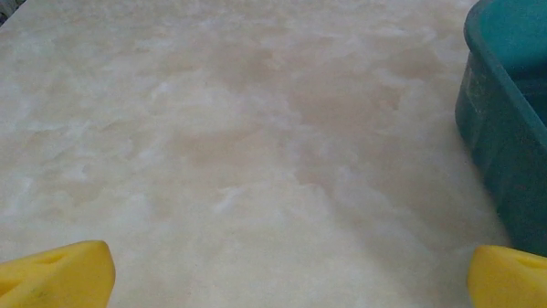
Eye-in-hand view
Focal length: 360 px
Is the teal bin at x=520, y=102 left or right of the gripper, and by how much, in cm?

right 8.4

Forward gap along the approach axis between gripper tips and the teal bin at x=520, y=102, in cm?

5.2

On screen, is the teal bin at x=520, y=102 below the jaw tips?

no

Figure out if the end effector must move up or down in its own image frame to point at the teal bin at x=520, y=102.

up

